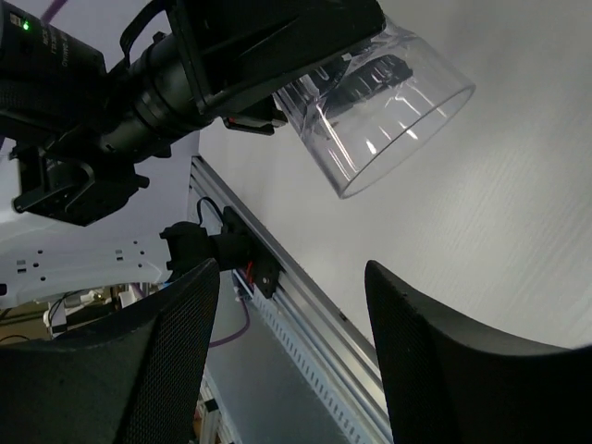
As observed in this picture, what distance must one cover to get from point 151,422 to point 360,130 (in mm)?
137

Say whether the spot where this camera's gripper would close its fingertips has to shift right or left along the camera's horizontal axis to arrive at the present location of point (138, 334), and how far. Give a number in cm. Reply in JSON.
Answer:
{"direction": "left", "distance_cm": 3.0}

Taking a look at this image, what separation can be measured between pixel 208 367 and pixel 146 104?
2.659 feet

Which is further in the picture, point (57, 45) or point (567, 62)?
point (567, 62)

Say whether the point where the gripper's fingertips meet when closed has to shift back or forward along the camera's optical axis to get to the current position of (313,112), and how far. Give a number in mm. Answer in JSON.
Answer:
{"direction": "forward", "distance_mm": 30}

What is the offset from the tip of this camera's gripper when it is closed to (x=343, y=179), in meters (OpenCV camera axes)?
(0.025, -0.038, 0.021)

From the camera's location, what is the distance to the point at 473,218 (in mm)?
287

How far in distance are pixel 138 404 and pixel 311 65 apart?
144mm

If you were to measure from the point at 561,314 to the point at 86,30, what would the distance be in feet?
2.453

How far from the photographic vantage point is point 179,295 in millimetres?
102

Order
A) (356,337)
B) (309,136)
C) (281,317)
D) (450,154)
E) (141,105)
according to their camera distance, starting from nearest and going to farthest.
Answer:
(309,136), (141,105), (450,154), (356,337), (281,317)

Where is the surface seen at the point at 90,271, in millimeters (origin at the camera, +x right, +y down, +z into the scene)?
(-262, 63, 455)

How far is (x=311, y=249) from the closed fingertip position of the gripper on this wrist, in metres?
0.328

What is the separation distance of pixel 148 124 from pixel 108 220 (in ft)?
2.134

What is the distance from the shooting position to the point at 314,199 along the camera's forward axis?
45.7 cm

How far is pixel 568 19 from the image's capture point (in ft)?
0.726

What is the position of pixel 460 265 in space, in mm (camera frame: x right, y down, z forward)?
(135, 36, 300)

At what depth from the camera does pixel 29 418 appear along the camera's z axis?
0.157 feet

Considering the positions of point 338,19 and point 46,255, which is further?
point 46,255

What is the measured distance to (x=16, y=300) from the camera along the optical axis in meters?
0.404

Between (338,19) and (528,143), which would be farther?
(528,143)

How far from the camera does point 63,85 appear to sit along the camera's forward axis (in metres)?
0.195

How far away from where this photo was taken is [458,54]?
281 mm

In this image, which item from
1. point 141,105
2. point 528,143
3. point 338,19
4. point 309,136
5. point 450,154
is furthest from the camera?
point 450,154

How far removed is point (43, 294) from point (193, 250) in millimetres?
192

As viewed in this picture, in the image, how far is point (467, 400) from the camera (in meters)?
0.061

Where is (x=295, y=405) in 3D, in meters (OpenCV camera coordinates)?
(-0.003, 0.281, 0.551)
